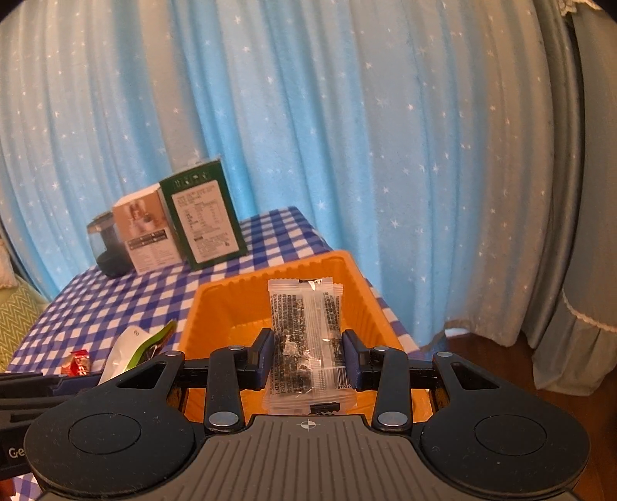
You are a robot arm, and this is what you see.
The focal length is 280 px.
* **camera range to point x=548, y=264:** 82 cm
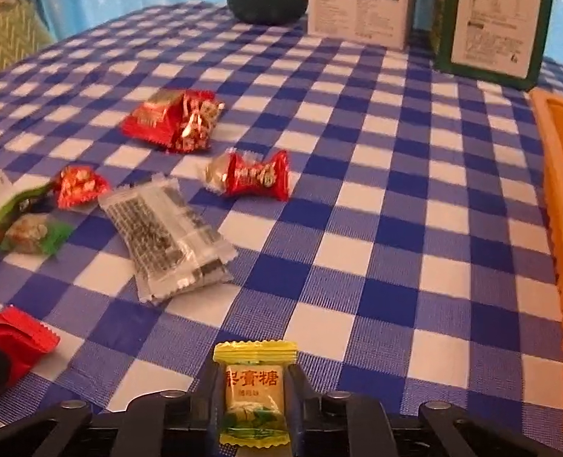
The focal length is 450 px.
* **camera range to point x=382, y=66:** 47 cm
